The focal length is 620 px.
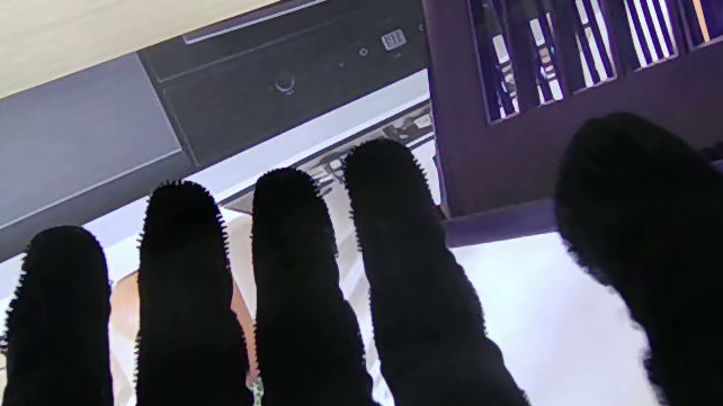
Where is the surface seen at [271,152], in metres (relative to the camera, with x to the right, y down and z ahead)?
(-0.084, -0.047, 0.563)

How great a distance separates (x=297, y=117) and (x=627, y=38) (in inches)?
15.27

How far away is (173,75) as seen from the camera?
510 mm

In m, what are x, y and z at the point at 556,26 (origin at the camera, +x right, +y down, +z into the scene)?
(0.074, -0.068, 0.242)

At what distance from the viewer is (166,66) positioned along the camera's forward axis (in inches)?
19.90

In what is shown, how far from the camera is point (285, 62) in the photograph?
57.0 cm

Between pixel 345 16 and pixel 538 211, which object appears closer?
pixel 538 211

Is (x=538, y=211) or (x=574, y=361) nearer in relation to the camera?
(x=538, y=211)

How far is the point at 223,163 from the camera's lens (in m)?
0.535

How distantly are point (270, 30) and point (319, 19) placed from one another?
0.177 ft

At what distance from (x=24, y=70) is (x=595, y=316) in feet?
2.118

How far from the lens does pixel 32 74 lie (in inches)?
16.27

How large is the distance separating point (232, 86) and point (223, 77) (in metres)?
0.011

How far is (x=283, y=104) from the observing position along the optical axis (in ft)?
1.866

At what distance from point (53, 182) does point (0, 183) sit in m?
0.040

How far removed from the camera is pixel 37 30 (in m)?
0.341

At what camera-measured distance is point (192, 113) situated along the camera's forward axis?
0.520 m

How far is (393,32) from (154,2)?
30.6 centimetres

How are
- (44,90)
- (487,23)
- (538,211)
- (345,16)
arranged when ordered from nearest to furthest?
1. (538,211)
2. (487,23)
3. (44,90)
4. (345,16)

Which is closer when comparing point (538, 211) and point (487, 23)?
point (538, 211)

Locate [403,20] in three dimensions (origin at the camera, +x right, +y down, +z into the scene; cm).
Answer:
(4.2, -19.2, 64.8)

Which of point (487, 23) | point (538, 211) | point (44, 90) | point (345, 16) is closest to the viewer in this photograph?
point (538, 211)

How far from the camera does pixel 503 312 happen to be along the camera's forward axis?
69.4cm
